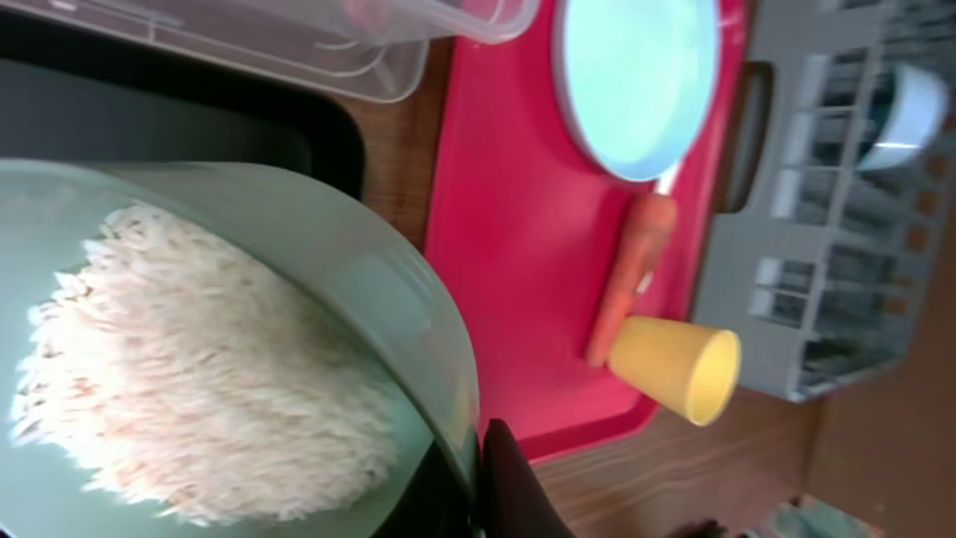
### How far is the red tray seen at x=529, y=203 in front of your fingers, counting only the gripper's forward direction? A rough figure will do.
Approx. 25 cm

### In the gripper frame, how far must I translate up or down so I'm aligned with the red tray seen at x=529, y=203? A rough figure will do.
3 cm down

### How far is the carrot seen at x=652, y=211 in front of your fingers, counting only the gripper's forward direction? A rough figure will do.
Approx. 28 cm

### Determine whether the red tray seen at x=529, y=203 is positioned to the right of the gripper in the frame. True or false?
True

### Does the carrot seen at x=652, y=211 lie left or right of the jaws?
Right

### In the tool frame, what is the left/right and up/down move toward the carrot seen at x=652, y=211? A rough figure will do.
13 cm right; 5 cm down

